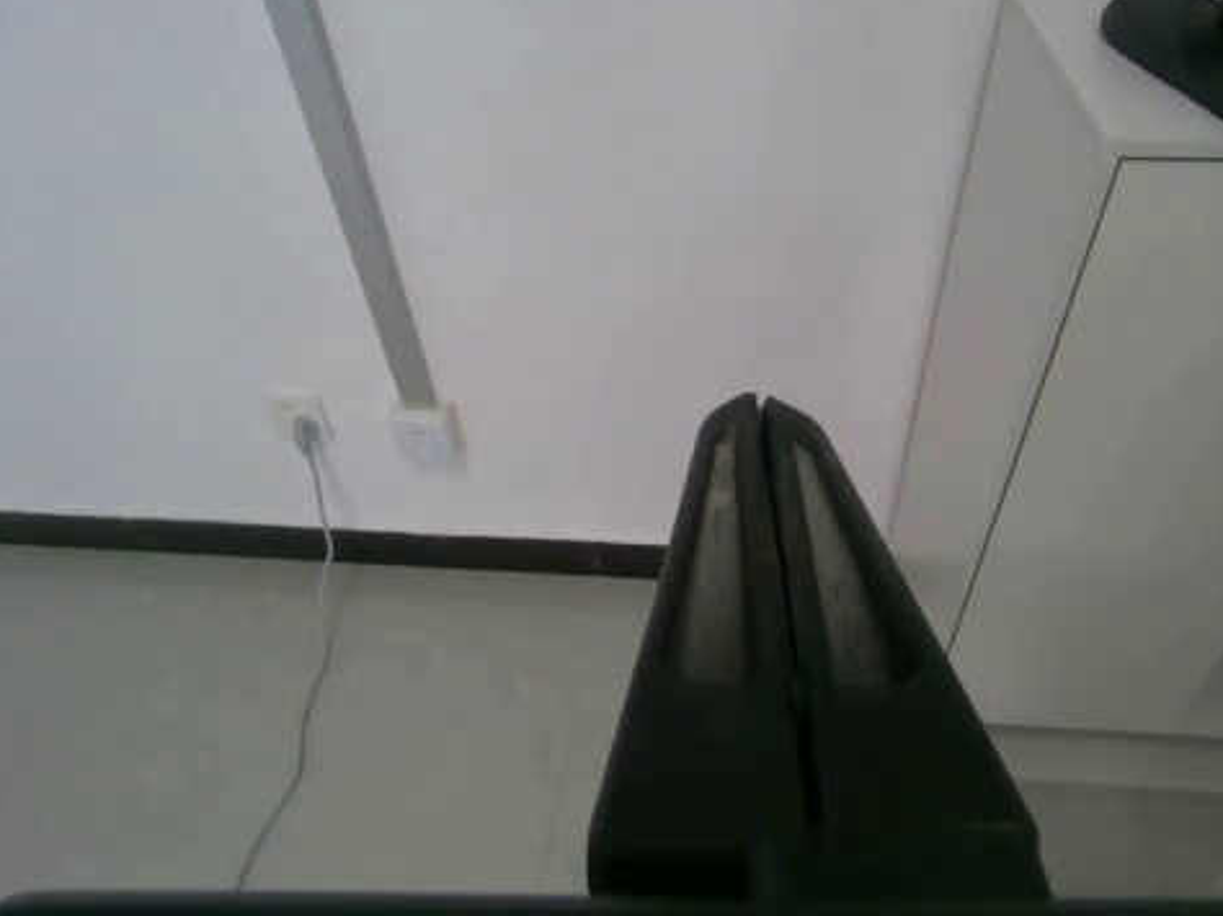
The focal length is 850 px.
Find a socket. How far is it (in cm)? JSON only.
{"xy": [427, 437], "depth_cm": 89.1}
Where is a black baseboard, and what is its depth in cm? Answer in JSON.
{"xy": [535, 556], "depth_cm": 104.3}
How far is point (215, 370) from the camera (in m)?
0.880
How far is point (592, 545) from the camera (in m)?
1.026
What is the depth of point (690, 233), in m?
0.743
